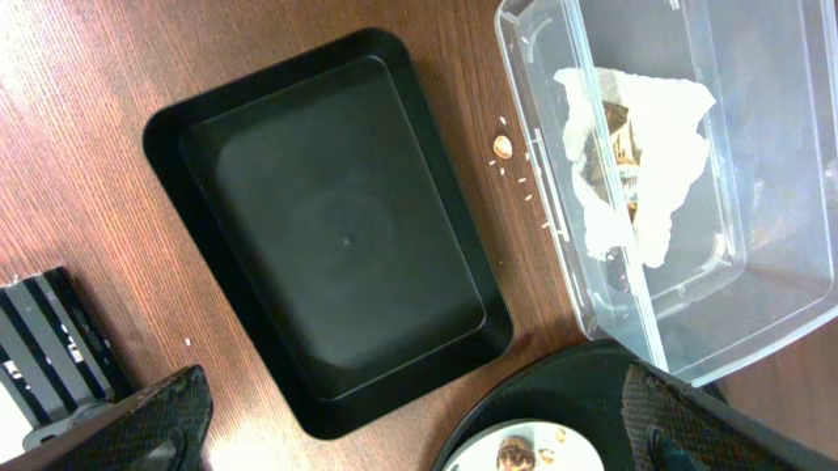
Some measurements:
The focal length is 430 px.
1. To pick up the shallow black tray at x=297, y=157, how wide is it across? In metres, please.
0.200 m
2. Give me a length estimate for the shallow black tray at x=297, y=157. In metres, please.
0.283 m
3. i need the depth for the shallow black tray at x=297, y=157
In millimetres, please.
329 mm
